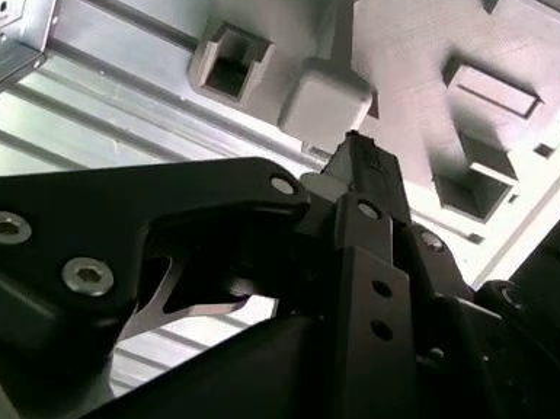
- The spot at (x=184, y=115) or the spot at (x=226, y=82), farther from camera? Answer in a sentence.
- I think the spot at (x=184, y=115).
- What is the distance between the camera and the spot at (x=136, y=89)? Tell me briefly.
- 14.7 inches or so.
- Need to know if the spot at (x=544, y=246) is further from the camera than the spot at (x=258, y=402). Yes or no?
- yes
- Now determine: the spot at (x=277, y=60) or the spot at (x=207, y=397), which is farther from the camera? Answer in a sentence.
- The spot at (x=277, y=60) is the more distant one.
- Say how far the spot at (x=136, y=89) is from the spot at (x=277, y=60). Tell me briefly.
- Straight line: 3.7 inches.
